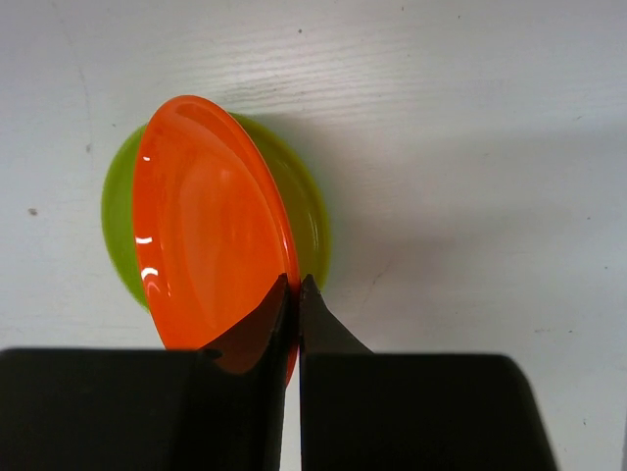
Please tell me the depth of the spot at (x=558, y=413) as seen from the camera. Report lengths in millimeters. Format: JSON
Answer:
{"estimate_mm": 239}
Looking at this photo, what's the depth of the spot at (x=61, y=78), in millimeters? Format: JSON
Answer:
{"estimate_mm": 242}
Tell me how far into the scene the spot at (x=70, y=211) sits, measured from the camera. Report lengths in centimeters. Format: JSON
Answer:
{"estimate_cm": 27.2}
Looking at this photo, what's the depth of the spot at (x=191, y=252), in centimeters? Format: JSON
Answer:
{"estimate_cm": 22.2}
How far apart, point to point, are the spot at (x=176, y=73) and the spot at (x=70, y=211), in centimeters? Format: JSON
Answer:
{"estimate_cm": 13.0}
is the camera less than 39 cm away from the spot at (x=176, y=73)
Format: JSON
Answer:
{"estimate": true}
